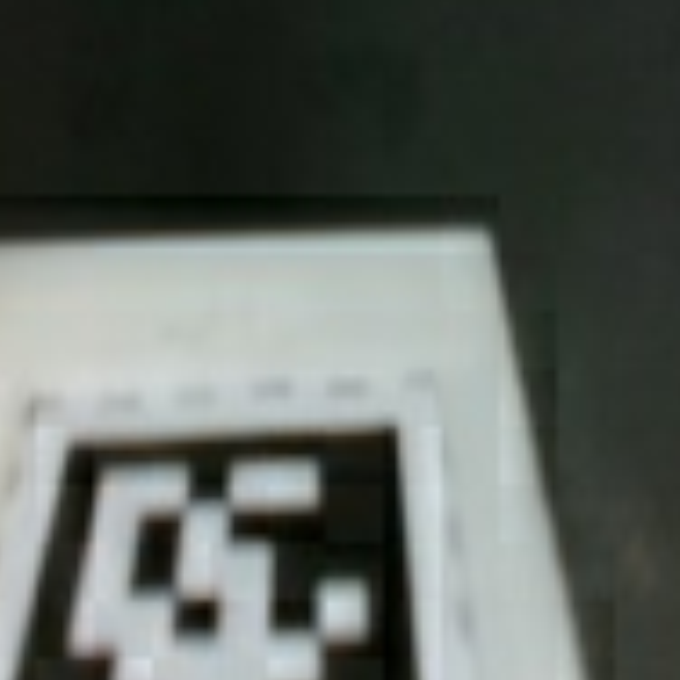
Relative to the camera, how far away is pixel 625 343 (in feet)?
0.461

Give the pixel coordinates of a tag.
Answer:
[220,604]

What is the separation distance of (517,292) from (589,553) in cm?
2.3

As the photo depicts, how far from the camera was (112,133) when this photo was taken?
13.3cm

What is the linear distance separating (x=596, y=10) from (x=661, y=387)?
0.029m

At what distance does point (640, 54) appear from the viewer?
0.132 metres

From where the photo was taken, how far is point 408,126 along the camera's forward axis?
0.438 ft

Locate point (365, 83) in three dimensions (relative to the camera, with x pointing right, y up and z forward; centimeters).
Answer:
(0.3, 1.7, 13.2)

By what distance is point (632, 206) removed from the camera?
136mm

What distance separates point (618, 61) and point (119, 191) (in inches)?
2.33

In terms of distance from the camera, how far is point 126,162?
5.27 inches

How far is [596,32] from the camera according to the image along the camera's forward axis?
0.431 ft

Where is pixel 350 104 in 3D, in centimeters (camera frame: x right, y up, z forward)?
(0.1, 1.5, 13.3)

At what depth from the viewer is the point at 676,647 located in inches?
5.92
